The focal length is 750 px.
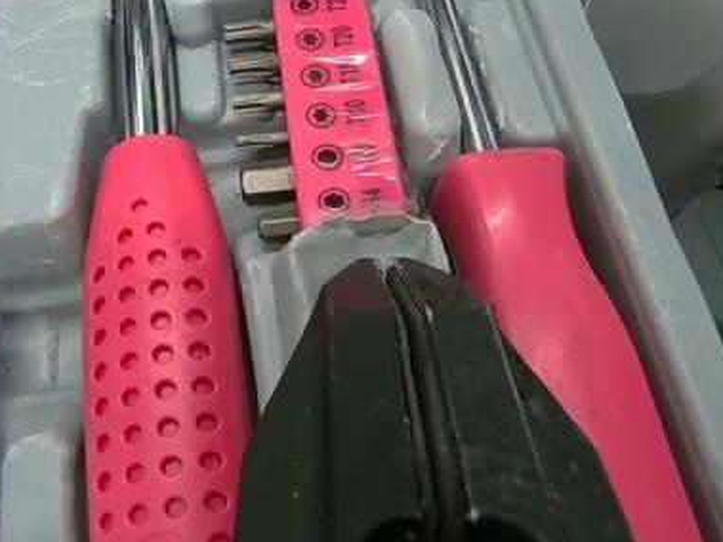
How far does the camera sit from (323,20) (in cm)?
12.1

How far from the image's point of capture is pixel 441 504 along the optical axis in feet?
0.20

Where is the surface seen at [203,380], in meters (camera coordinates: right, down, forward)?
(-0.021, 0.014, 0.098)

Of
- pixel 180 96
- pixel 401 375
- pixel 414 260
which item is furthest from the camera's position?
pixel 180 96

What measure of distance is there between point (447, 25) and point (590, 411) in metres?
0.07

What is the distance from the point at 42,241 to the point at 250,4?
0.05 metres

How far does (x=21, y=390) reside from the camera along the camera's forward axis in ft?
0.34

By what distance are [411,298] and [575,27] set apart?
2.50 inches

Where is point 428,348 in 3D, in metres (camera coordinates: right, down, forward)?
(0.006, 0.007, 0.073)

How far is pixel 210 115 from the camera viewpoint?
0.12 m

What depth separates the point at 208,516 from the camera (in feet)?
0.29

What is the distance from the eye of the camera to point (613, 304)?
10.9 cm

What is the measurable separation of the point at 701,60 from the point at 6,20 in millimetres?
198

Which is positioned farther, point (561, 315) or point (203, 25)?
point (203, 25)

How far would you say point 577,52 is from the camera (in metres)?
0.12

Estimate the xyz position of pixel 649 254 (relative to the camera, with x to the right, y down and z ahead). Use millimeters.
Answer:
(40, -2, 107)

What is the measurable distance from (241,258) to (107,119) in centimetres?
3.2

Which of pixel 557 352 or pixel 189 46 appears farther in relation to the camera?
pixel 189 46

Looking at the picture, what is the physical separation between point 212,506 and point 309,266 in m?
0.03

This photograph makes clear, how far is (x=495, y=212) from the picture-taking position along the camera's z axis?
0.348 ft

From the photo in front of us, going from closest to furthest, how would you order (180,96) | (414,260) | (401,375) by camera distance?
(401,375), (414,260), (180,96)

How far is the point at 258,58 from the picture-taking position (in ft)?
0.40

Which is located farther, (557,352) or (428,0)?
(428,0)
